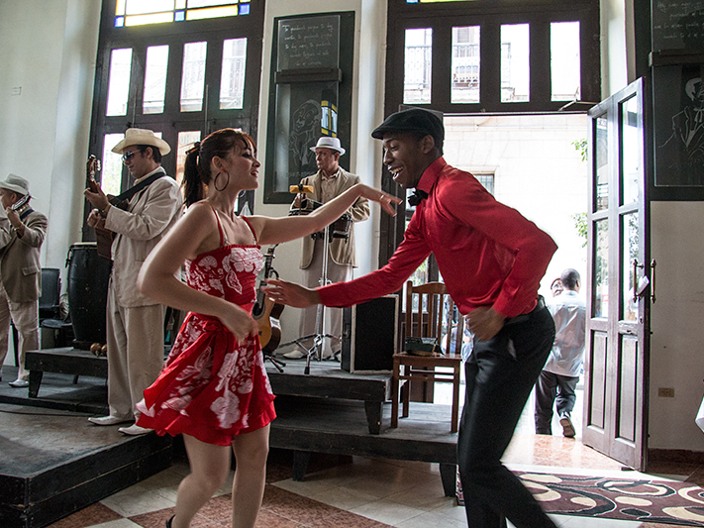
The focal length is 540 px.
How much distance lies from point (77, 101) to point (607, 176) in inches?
232

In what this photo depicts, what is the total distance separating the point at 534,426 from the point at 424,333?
1478 mm

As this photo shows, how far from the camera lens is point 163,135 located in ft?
20.7

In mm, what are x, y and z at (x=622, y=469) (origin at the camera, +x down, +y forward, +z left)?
(1556, 4101, -2052)

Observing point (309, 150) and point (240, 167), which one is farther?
point (309, 150)

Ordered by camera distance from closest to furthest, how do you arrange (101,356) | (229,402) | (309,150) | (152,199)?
(229,402) → (152,199) → (101,356) → (309,150)

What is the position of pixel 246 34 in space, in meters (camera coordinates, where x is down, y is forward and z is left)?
(-2.60, 6.18, 1.20)

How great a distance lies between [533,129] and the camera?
36.3 feet

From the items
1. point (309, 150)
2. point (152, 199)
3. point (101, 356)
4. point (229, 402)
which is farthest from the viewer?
point (309, 150)

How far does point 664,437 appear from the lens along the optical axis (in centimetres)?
448

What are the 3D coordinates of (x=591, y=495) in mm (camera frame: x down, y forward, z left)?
(1449, 3381, -1499)

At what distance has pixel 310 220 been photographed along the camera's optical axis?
226cm

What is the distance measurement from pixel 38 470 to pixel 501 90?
5.04 metres

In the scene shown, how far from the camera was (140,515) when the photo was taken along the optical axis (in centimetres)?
281

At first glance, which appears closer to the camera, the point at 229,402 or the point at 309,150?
the point at 229,402

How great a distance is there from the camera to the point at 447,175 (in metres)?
1.86

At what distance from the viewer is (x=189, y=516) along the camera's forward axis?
5.78 ft

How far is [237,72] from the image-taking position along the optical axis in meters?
6.17

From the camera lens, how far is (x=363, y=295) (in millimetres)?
2140

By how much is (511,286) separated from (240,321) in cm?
80

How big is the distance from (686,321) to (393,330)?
257 centimetres

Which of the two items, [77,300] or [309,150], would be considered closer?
[77,300]

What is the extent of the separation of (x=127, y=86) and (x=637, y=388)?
6.24 meters
